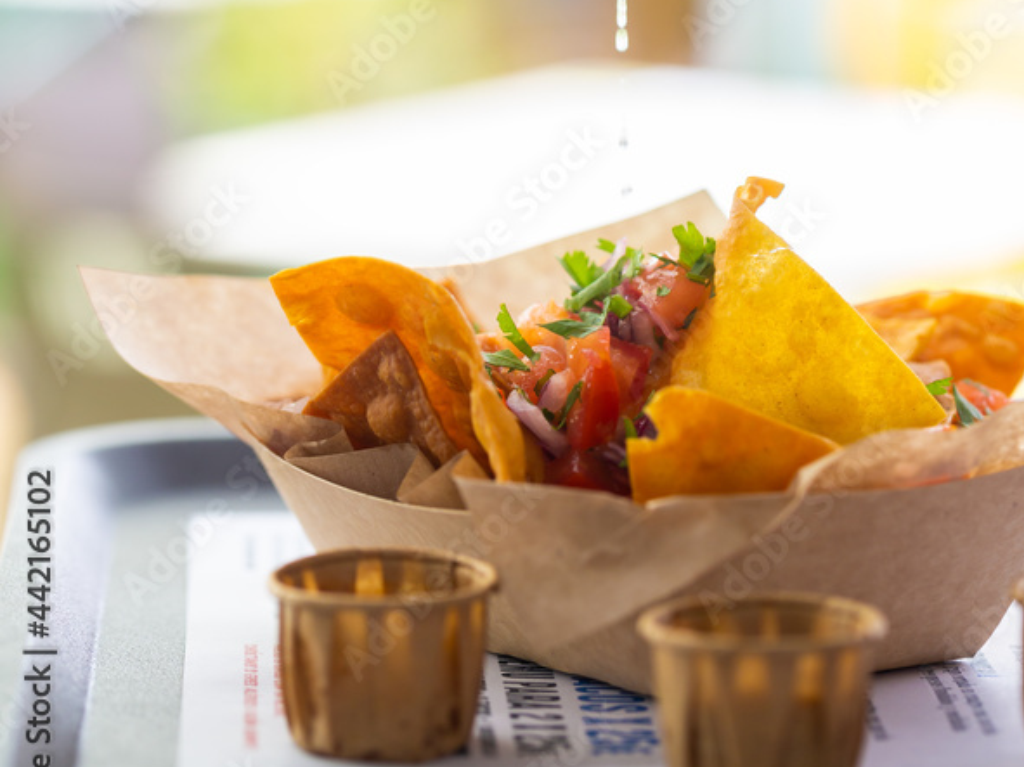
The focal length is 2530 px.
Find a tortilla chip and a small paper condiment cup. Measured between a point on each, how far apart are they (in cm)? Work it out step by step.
Tortilla chip: at (792, 340), depth ≈ 52.1 cm
Small paper condiment cup: at (763, 696), depth ≈ 42.3 cm
Difference across the image ≈ 4.9 cm
Depth difference = 52.1 - 42.3 = 9.8 cm
Total distance = √(difference across the image² + depth difference²) = √(4.9² + 9.8²) = 11.0 cm
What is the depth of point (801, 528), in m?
0.468
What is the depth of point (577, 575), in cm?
47.6
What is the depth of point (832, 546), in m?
0.472
